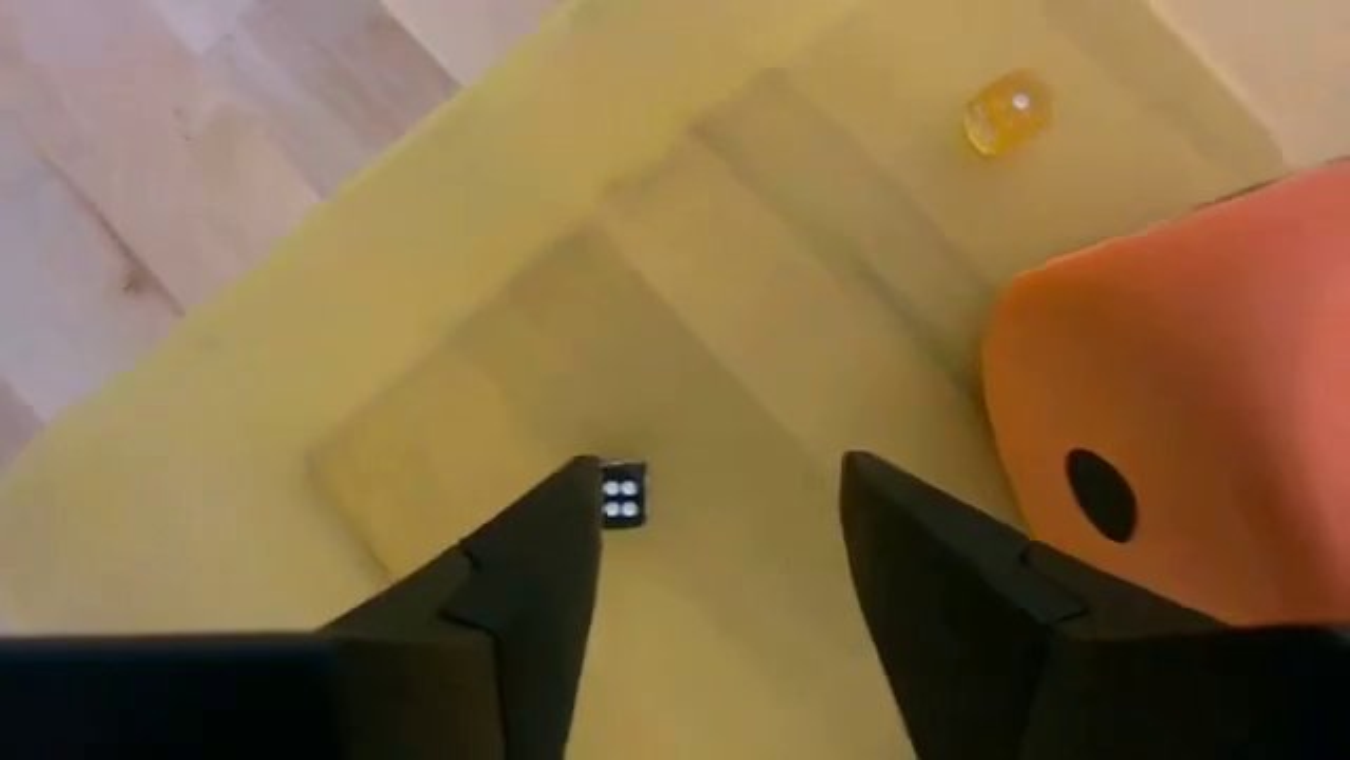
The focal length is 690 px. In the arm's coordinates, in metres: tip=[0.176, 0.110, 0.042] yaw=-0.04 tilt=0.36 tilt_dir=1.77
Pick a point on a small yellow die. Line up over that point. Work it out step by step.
Small yellow die: at (1005, 112)
Where the gripper would land: (737, 451)
Gap right in the picture ~ 0.061 m
Gap up in the picture ~ 0.078 m
Picture right, in the arm's axes = (cos(yaw), sin(yaw)) = (cos(-0.04), sin(-0.04)) = (0.999, -0.040)
Picture up, in the arm's axes = (-sin(yaw), cos(yaw)) = (0.040, 0.999)
Move = gap right * picture right + gap up * picture up = 0.061 * (0.999, -0.040) + 0.078 * (0.040, 0.999) = (0.064, 0.075) m
Goal = tip + move = (0.176, 0.110) + (0.064, 0.075) = (0.240, 0.185) m
Distance to move = sqrt(0.064**2 + 0.075**2) = 0.099 m
Lined up before moving (within 0.02 m)? 0.099 >= 0.02, so no
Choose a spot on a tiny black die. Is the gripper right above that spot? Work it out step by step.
Tiny black die: at (623, 501)
Where the gripper would land: (737, 451)
Gap right in the picture ~ -0.026 m
Gap up in the picture ~ -0.010 m
Picture right, in the arm's axes = (cos(yaw), sin(yaw)) = (cos(-0.04), sin(-0.04)) = (0.999, -0.040)
Picture up, in the arm's axes = (-sin(yaw), cos(yaw)) = (0.040, 0.999)
Move = gap right * picture right + gap up * picture up = -0.026 * (0.999, -0.040) + (-0.010) * (0.040, 0.999) = (-0.026, -0.009) m
Goal = tip + move = (0.176, 0.110) + (-0.026, -0.009) = (0.150, 0.101) m
Distance to move = sqrt((-0.026)**2 + (-0.009)**2) = 0.028 m
Lined up (within 0.02 m)? 0.028 >= 0.02, so no
